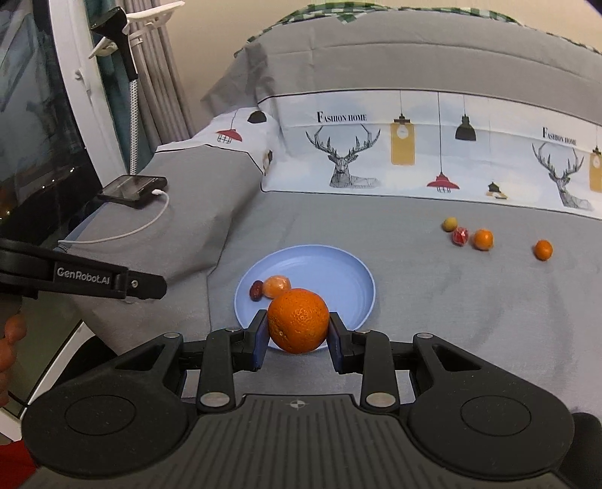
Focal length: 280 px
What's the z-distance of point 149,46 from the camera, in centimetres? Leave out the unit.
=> 70.1
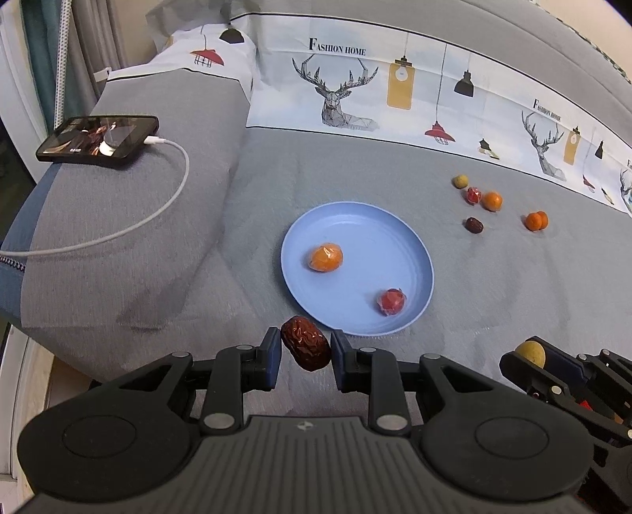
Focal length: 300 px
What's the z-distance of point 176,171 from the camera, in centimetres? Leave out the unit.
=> 26.5
